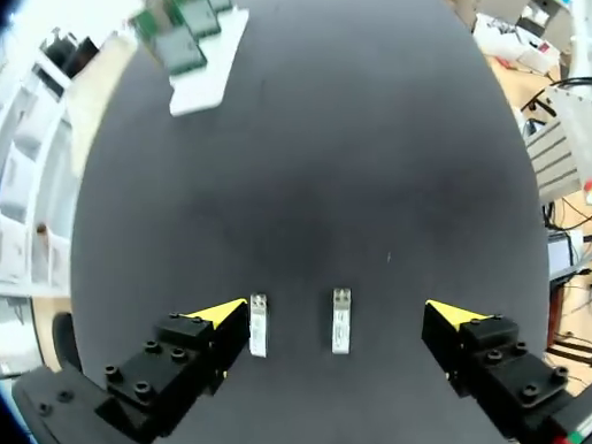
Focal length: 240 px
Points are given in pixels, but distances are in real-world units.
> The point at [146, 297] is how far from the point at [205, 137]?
~194 mm
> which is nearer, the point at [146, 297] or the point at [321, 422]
the point at [321, 422]
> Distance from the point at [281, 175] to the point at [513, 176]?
~263 mm
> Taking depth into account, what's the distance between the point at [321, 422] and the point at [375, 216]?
~211 mm
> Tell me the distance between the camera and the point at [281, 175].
~231 mm
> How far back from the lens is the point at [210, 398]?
~195 mm
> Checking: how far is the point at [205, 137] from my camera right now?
~257 mm
